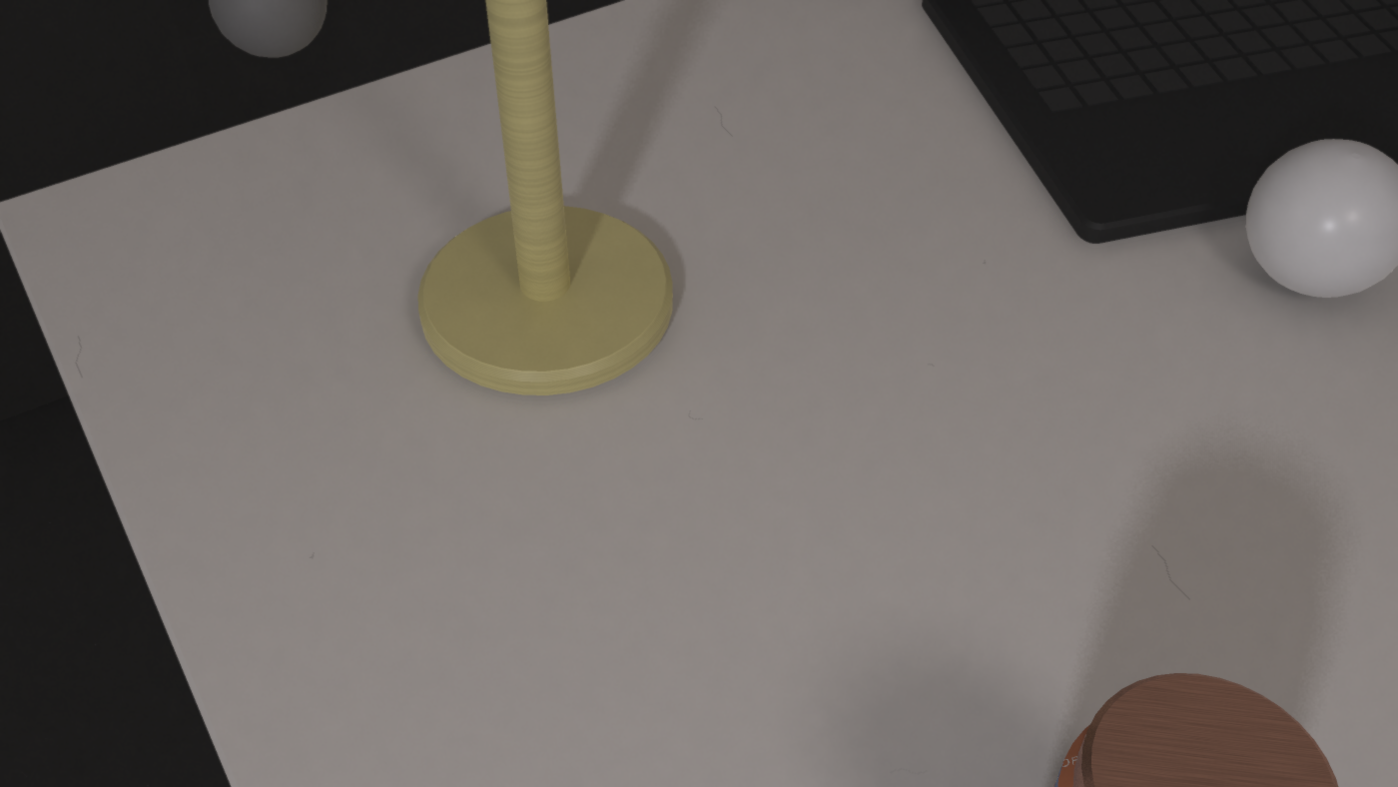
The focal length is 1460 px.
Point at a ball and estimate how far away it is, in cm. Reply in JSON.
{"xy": [1326, 218], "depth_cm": 59.1}
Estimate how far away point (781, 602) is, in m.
0.528
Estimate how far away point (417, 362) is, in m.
0.609
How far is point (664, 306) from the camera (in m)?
0.613
